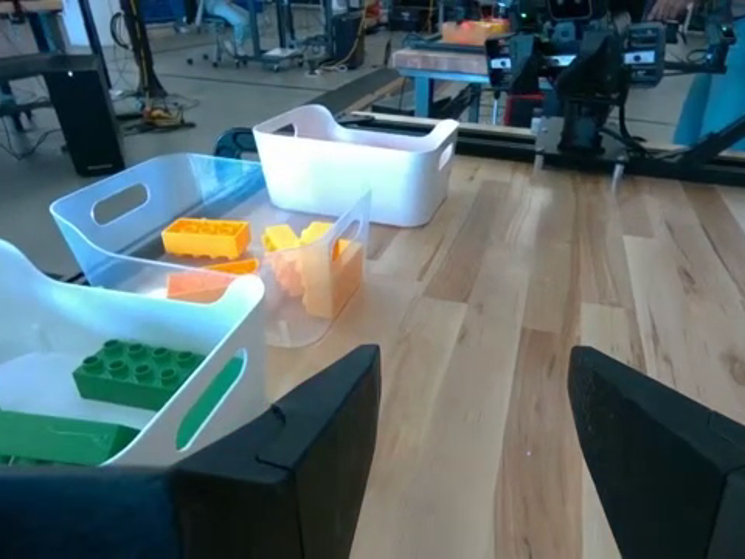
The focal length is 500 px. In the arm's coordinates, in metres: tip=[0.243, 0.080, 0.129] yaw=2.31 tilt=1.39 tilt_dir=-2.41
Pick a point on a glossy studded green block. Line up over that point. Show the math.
Glossy studded green block: pixel (132, 374)
Where the gripper would land: below the image
Error right in the image ≈ -0.181 m
Error up in the image ≈ 0.134 m
Image right, in the arm's axes = (cos(yaw), sin(yaw)) = (cos(2.31), sin(2.31)) = (-0.674, 0.739)
Image up, in the arm's axes = (-sin(yaw), cos(yaw)) = (-0.739, -0.674)
Move = error right × image right + error up × image up = -0.181 × (-0.674, 0.739) + 0.134 × (-0.739, -0.674) = (0.023, -0.224) m
Goal = tip + move = (0.243, 0.080) + (0.023, -0.224) = (0.266, -0.144) m
Length of the move = √(0.023² + (-0.224)²) = 0.225 m
Lined up to begin with (within 0.02 m)? 0.225 ≥ 0.02, so no
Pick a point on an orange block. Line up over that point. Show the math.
Orange block: pixel (191, 286)
Where the gripper would land: below the image
Error right in the image ≈ -0.171 m
Error up in the image ≈ 0.199 m
Image right, in the arm's axes = (cos(yaw), sin(yaw)) = (cos(2.31), sin(2.31)) = (-0.674, 0.739)
Image up, in the arm's axes = (-sin(yaw), cos(yaw)) = (-0.739, -0.674)
Move = error right × image right + error up × image up = -0.171 × (-0.674, 0.739) + 0.199 × (-0.739, -0.674) = (-0.032, -0.260) m
Goal = tip + move = (0.243, 0.080) + (-0.032, -0.260) = (0.211, -0.180) m
Length of the move = √((-0.032)² + (-0.260)²) = 0.262 m
Lined up to begin with (within 0.02 m)? 0.262 ≥ 0.02, so no
